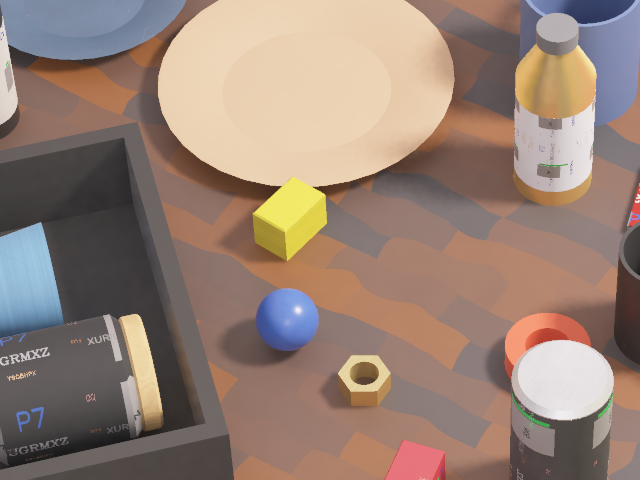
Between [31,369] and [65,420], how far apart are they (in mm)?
41

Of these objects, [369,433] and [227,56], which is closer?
[369,433]

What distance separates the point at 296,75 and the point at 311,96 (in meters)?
0.026

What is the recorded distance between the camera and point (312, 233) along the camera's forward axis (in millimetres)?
1972

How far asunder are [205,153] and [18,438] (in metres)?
0.323

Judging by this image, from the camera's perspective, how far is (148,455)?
1.758 meters

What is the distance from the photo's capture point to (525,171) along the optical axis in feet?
6.475

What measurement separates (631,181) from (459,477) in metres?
0.304

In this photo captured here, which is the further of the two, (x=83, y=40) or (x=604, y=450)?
(x=83, y=40)

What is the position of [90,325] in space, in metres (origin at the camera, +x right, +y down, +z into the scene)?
(-0.156, 0.058, 1.815)

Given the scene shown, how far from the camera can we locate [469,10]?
83.89 inches

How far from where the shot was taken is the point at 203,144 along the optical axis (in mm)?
2024

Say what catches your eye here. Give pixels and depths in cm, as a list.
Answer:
- jar (76, 388): 178.7 cm
- plate (305, 87): 207.5 cm

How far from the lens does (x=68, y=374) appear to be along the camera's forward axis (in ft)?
5.868

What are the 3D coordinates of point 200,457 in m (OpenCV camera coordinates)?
(-0.079, 0.145, 1.774)

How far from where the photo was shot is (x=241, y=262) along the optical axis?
196.3 centimetres

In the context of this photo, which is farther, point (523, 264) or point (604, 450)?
point (523, 264)

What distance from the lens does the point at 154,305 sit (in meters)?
1.935
